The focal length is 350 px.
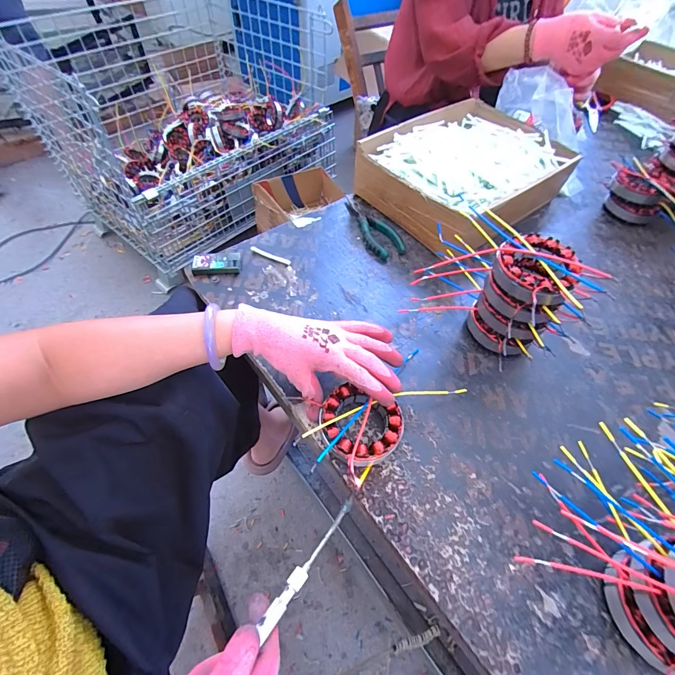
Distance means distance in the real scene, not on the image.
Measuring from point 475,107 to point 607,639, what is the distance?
0.796 meters

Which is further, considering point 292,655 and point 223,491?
point 223,491

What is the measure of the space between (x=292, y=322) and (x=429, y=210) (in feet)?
0.948

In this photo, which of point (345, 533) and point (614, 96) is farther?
point (614, 96)

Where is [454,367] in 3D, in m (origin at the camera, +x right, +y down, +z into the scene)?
(0.149, 0.038, 0.449)

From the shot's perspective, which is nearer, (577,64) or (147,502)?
(147,502)

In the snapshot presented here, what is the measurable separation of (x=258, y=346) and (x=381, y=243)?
31.5 centimetres

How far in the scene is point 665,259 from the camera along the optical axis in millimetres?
595

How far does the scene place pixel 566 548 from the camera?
33.8 cm

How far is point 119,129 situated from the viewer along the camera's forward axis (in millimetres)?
1380

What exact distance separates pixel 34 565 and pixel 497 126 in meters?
0.910

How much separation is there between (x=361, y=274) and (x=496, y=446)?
29.3cm

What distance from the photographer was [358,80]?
1.076m

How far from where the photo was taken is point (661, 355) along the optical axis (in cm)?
47.8

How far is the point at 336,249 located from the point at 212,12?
1.438 meters

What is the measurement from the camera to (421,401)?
0.420 meters

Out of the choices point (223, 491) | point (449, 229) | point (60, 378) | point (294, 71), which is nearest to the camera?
point (60, 378)

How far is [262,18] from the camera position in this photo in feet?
4.022

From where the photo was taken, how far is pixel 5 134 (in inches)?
66.73

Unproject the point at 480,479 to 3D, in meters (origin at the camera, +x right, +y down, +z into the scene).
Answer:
(0.150, 0.149, 0.370)

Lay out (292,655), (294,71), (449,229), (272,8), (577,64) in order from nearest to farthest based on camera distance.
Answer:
1. (449,229)
2. (577,64)
3. (292,655)
4. (272,8)
5. (294,71)

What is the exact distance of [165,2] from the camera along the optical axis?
4.200ft

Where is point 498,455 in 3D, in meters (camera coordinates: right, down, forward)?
(0.176, 0.129, 0.386)
